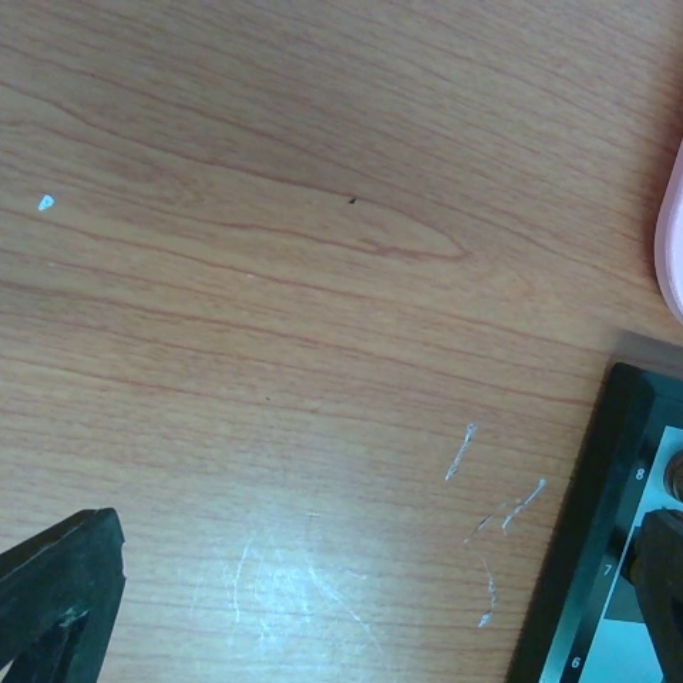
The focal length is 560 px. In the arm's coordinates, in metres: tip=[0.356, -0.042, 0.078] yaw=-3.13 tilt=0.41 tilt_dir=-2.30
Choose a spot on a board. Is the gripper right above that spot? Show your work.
Board: at (585, 632)
Where the gripper would land: (316, 437)
Gap right in the picture: about 0.081 m
Gap up in the picture: about -0.066 m
Picture right, in the arm's axes = (cos(yaw), sin(yaw)) = (cos(-3.13), sin(-3.13)) = (-1.000, -0.012)
Picture up, in the arm's axes = (-sin(yaw), cos(yaw)) = (0.012, -1.000)
Move = gap right * picture right + gap up * picture up = 0.081 * (-1.000, -0.012) + (-0.066) * (0.012, -1.000) = (-0.082, 0.065) m
Target = tip + move = (0.356, -0.042) + (-0.082, 0.065) = (0.274, 0.023) m
Distance to move = sqrt((-0.082)^2 + 0.065^2) = 0.105 m
Lined up (within 0.02 m)? 0.105 >= 0.02, so no
